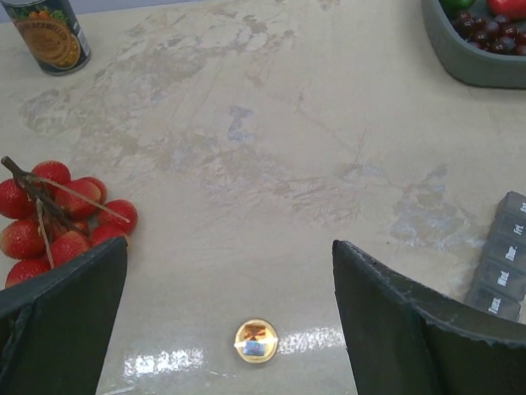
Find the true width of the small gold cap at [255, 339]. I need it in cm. 3.9 centimetres
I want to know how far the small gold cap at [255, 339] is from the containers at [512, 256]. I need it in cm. 25.2 centimetres
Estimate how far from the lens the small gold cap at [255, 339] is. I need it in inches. 13.2 inches
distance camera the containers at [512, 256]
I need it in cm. 35.8 centimetres
